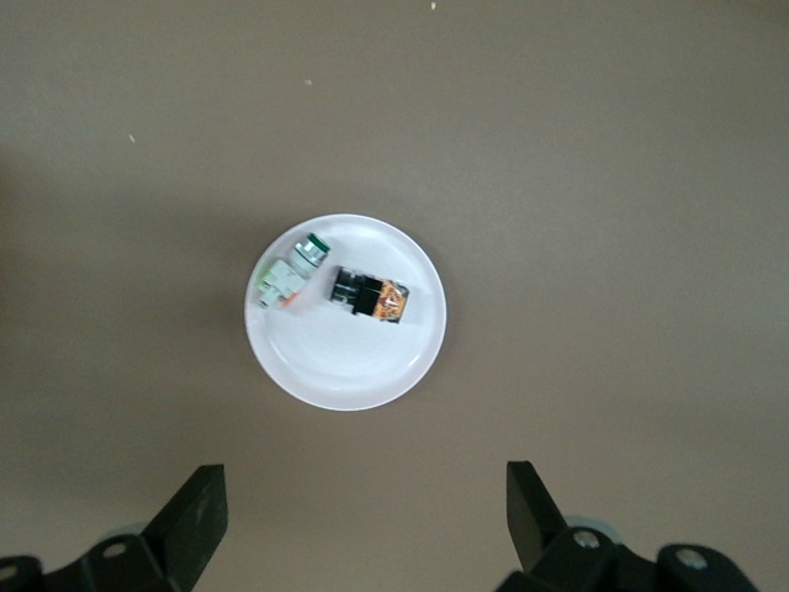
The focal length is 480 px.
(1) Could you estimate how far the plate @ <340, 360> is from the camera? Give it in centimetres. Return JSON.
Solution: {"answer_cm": 46.5}
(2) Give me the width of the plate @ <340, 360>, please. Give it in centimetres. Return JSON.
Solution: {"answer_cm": 18.6}
